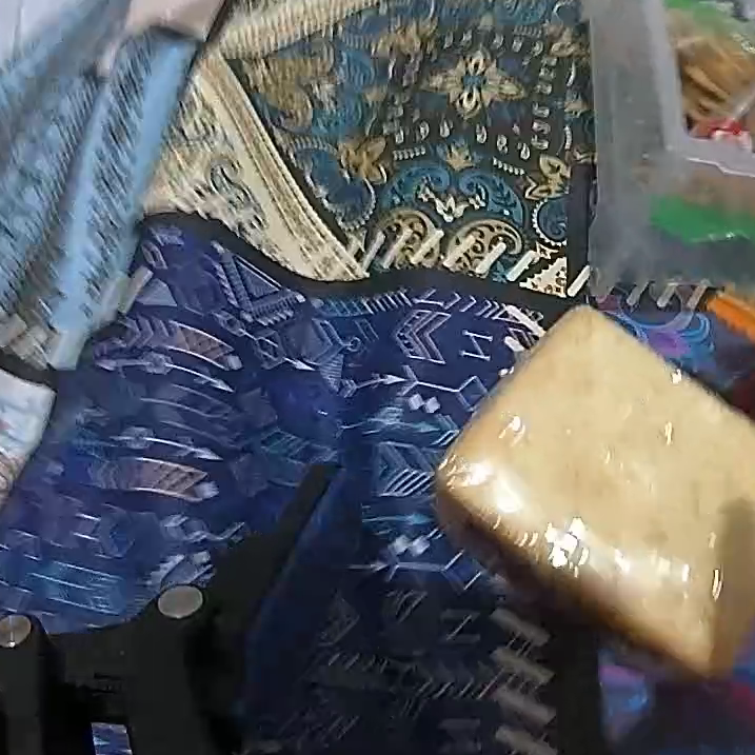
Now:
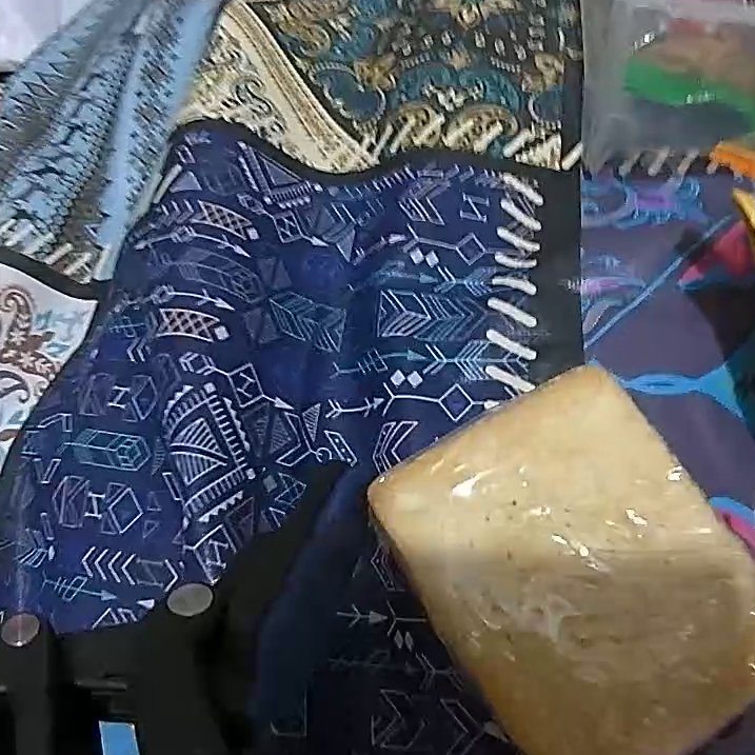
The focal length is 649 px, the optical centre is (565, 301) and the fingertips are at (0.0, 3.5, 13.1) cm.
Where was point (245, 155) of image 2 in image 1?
[222, 260]
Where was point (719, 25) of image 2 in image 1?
out of view
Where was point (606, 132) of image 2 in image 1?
[619, 262]
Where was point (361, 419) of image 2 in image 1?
[362, 578]
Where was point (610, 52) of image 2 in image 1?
[640, 184]
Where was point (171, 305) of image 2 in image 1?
[149, 454]
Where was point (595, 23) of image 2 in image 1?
[614, 136]
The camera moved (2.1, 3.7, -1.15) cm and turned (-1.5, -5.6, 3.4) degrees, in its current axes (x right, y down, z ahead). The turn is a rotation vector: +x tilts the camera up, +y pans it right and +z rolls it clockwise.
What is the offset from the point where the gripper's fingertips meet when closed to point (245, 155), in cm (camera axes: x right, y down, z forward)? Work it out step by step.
Match in image 1: (222, 260)
Lens distortion: too large to triangulate
Depth ≈ 19.1 cm
Right of the camera ≈ -10.5 cm
Down from the camera ≈ -4.8 cm
From the fingertips = (right, down, depth) - fingertips = (-10.5, -4.8, 19.1) - (0.0, 3.5, 13.1) = (-10.5, -8.3, 6.0) cm
Would closing now pinch that exact spot? no
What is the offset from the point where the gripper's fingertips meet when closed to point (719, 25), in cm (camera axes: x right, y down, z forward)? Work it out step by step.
Match in image 1: out of view, so can't triangulate
Depth ≈ 15.7 cm
Right of the camera ≈ 4.1 cm
Down from the camera ≈ -7.3 cm
From the fingertips = (right, down, depth) - fingertips = (4.1, -7.3, 15.7) - (0.0, 3.5, 13.1) = (4.1, -10.8, 2.6) cm
Would closing now pinch that exact spot? no
